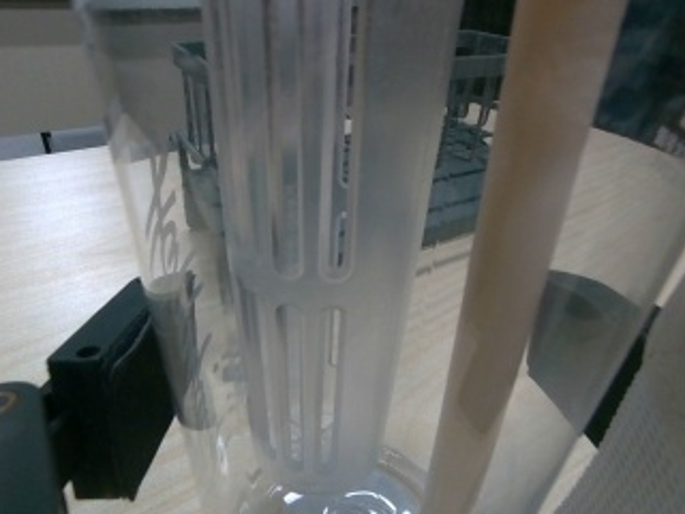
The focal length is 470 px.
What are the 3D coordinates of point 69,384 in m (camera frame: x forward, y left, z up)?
(0.067, 0.040, -0.019)

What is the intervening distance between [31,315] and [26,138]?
6.813 ft

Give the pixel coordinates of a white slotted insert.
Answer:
[302,322]

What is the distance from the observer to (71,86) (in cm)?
133.6

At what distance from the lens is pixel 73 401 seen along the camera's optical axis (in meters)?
0.067

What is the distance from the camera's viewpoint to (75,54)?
1297mm

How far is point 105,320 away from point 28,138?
2222 millimetres

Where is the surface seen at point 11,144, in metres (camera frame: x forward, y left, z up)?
(1.828, 1.341, 0.456)

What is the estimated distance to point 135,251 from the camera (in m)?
0.251

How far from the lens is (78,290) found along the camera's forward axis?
218 millimetres

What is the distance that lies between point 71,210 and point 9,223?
0.034 metres

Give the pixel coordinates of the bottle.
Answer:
(335, 268)

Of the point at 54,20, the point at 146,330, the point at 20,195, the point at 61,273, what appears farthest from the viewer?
the point at 54,20

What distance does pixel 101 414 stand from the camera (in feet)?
0.223

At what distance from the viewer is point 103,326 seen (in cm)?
7.5

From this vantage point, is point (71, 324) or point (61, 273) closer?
point (71, 324)

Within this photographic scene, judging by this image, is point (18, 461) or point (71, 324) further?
point (71, 324)

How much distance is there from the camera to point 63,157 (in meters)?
0.354

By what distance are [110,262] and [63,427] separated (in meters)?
0.195
